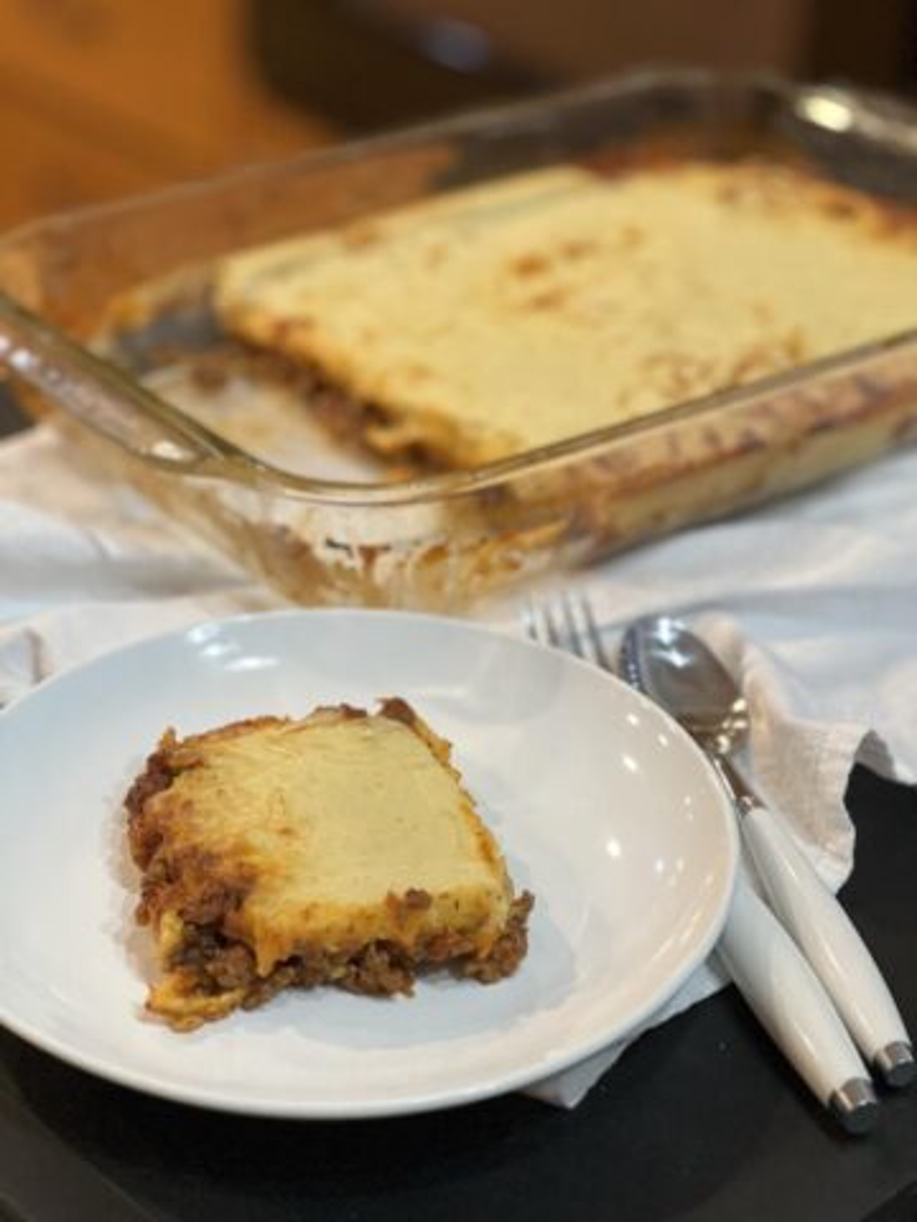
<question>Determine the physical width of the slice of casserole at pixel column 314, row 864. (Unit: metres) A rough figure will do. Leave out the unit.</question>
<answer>0.10</answer>
